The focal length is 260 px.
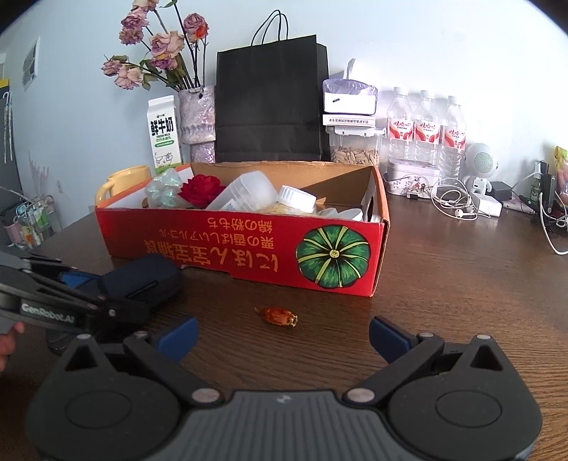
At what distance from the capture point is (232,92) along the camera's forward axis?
0.51 meters

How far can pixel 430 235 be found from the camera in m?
0.32

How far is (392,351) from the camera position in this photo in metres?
0.10

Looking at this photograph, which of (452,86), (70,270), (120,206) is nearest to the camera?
(70,270)

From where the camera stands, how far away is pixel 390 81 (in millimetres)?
468

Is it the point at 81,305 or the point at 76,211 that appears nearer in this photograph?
the point at 81,305

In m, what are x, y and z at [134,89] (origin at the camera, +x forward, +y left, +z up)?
(0.690, 0.539, 0.596)

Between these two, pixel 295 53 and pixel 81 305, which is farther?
pixel 295 53

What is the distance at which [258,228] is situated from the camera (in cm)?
21.1

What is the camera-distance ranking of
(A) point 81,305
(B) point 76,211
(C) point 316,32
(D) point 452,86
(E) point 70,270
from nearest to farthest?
1. (A) point 81,305
2. (E) point 70,270
3. (D) point 452,86
4. (C) point 316,32
5. (B) point 76,211

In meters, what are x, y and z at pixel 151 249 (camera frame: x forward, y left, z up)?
(0.262, 0.145, 0.007)

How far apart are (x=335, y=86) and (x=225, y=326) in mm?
452

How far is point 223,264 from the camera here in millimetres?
243

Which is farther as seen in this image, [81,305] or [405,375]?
[81,305]

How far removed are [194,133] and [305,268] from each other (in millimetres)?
530

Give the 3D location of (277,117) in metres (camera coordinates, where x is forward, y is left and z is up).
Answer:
(0.509, 0.015, 0.296)

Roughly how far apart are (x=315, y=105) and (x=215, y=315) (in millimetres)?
445

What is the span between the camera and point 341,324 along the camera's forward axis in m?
0.20

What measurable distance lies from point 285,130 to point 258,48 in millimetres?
210

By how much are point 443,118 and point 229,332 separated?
23.17 inches

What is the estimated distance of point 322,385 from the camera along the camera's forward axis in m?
0.15

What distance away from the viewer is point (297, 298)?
22.3 centimetres

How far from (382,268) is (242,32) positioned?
67.7cm
